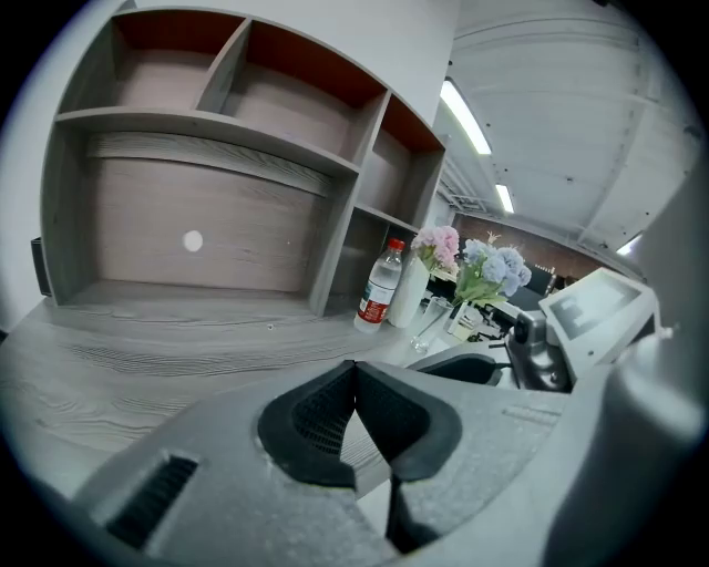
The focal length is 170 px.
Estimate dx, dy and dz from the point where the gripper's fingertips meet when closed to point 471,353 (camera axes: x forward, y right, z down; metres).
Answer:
(0.014, 0.095, 0.011)

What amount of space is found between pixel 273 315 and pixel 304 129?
438 millimetres

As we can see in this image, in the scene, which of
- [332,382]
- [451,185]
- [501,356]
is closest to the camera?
[332,382]

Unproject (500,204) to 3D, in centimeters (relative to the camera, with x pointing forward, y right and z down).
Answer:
(328.5, 375.1, -199.6)

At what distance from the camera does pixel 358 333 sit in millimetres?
381

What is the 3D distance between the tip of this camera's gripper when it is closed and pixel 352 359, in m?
0.209

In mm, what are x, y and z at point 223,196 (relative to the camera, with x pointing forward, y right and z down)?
(283, -283, -183)

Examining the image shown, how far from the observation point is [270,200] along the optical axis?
342mm

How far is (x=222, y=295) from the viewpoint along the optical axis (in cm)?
33.2

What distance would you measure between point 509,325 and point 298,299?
10.061 feet

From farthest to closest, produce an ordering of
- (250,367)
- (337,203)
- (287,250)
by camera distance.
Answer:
(287,250) → (337,203) → (250,367)

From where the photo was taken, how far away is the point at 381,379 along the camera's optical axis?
0.077 metres

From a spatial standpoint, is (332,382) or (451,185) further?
(451,185)

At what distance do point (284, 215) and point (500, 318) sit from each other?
3.124 metres

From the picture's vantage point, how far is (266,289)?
42.4 cm

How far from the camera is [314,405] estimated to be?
6.3 centimetres

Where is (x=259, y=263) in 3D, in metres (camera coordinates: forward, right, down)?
(0.389, -0.239, -0.047)

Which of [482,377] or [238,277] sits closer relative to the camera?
[482,377]

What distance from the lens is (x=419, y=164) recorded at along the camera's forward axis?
457 millimetres

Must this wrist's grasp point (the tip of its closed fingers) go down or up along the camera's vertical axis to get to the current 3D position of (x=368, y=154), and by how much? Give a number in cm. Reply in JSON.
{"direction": "up", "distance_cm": 30.4}

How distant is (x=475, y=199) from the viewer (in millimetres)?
3650

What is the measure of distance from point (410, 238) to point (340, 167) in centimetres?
29.4

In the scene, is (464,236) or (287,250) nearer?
(287,250)

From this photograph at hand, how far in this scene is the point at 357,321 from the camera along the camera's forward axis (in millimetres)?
393

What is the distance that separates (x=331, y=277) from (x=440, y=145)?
1.604 feet

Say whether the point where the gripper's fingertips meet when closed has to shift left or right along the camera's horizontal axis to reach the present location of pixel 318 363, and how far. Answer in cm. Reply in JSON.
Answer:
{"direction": "left", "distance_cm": 6.9}

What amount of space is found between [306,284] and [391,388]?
0.428m
